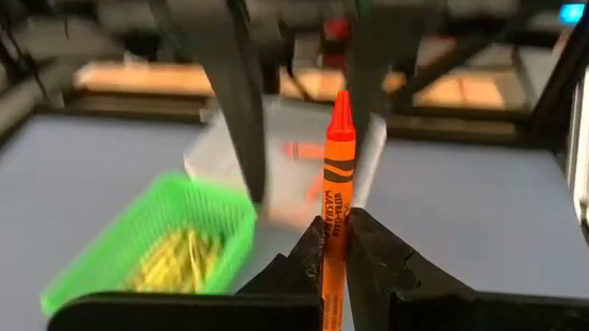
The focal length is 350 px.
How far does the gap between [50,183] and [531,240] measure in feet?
1.78

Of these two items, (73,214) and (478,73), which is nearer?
(73,214)

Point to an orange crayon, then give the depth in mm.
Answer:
(337, 184), 94 mm

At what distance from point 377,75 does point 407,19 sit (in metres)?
0.02

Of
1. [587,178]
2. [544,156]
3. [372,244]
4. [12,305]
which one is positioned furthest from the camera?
[544,156]

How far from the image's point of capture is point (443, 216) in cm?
35.7

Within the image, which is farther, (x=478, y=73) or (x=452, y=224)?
(x=478, y=73)

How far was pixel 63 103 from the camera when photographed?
536mm

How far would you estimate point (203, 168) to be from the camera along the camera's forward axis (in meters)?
0.37

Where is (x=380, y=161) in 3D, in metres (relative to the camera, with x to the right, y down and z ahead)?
(0.104, -0.005, 0.421)

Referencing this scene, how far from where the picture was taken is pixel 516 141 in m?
0.41

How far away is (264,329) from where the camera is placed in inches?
1.39

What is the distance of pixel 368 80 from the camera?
126mm

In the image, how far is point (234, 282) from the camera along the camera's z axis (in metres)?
0.31

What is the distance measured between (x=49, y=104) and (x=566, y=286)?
696 mm

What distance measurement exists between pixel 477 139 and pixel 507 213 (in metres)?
0.11

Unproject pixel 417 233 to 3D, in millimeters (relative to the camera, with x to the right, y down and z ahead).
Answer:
(122, 68, 344)

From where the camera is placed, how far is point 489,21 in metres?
0.15
